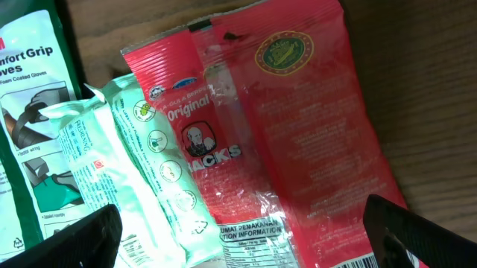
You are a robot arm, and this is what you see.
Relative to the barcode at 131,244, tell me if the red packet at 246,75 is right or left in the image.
right
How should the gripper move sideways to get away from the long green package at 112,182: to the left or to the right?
right
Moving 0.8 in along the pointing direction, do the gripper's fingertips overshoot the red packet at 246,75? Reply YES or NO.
NO
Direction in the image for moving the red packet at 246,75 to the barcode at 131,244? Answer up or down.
down
